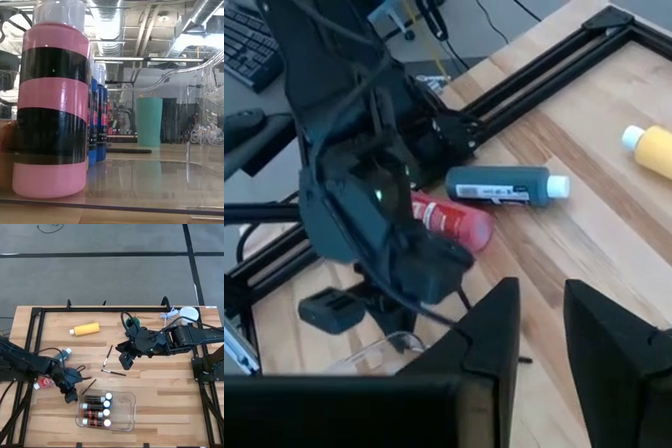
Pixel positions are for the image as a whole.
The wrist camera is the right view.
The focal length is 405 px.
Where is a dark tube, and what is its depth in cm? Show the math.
Location: (503, 187)
Edges: (445, 180), (568, 188)
Size in the image = √((568 - 445)² + (188 - 180)²) = 123 px
True size ≈ 16.5 cm
Distance = focal length · true size / size in the image = 405 · 16.5 / 123 = 54.3 cm
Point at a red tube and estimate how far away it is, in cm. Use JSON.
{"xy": [452, 223], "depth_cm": 51.1}
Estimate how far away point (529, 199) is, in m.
0.51
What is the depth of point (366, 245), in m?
0.33
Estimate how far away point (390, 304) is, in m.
0.39
